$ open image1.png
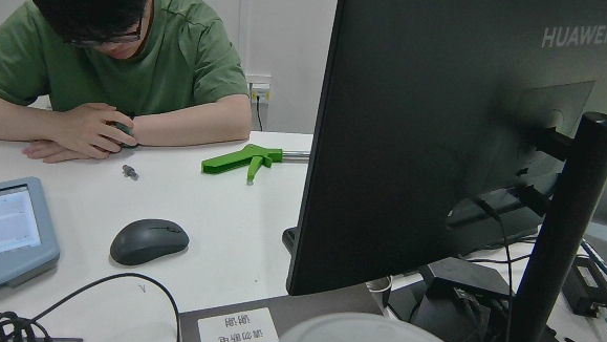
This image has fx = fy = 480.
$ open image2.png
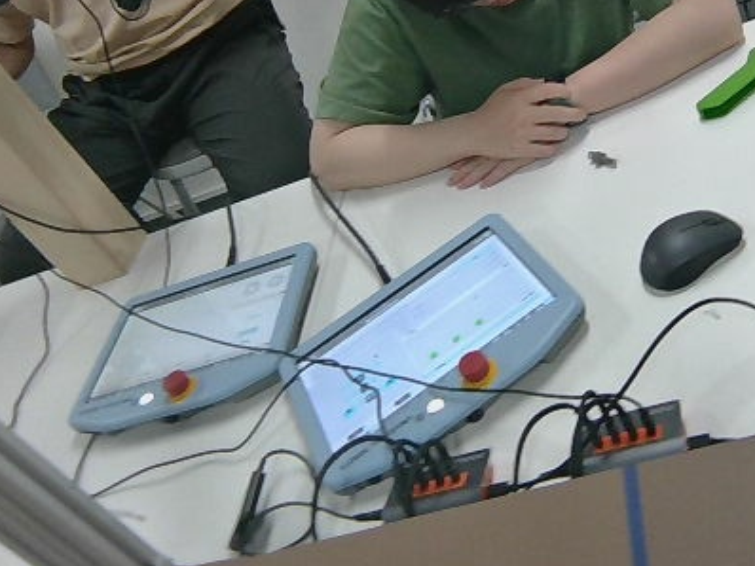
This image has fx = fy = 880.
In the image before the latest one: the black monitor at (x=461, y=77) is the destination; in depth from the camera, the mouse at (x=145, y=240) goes closer
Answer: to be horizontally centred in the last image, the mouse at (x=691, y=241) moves left.
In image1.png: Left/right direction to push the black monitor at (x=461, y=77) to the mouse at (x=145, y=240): left.
